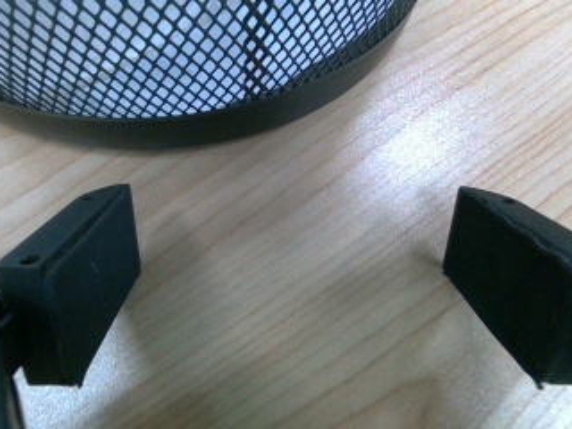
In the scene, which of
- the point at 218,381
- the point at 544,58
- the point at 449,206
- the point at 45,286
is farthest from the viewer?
the point at 544,58

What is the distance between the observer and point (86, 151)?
11.8cm

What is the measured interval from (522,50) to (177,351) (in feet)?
0.507

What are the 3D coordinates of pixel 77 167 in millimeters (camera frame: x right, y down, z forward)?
(-64, -15, 116)

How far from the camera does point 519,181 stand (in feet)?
0.402

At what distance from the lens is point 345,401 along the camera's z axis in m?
0.095

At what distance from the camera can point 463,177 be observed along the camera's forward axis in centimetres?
12.2

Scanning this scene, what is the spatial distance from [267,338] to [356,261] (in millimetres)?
32

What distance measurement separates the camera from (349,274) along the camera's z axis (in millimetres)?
108

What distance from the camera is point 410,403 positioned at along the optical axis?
96mm

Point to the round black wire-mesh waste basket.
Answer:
[159, 61]

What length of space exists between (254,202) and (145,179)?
3.4 centimetres

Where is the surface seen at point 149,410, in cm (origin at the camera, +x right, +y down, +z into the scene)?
(-3.3, 4.7, 9.2)

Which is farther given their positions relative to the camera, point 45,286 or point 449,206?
point 449,206

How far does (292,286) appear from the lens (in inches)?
4.16

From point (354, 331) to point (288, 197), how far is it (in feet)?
0.138

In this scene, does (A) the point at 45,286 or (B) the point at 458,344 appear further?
(B) the point at 458,344

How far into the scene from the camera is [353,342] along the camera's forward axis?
10.1 cm
